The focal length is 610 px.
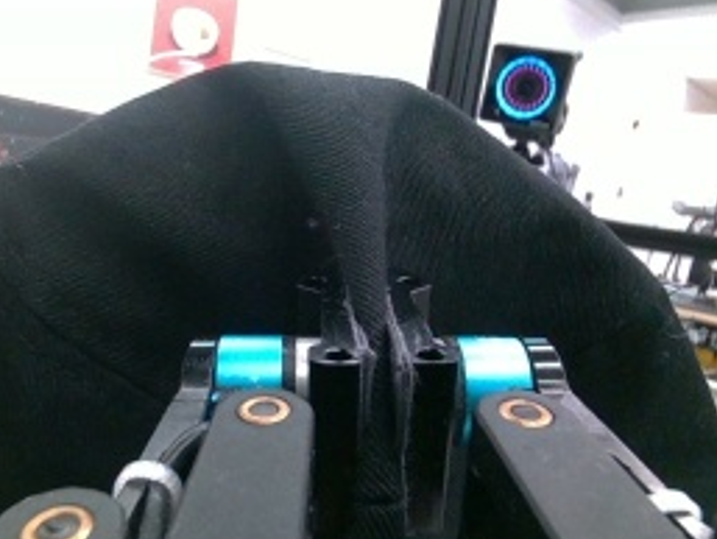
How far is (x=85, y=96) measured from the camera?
2.66m

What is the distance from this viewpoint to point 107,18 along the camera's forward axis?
2.65m

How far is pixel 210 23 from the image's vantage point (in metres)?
3.01

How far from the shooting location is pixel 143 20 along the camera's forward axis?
9.100ft

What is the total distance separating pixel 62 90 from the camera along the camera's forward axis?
2.59m

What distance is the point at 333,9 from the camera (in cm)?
349.9

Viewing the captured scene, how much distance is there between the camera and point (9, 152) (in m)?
1.46

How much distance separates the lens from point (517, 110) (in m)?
1.01
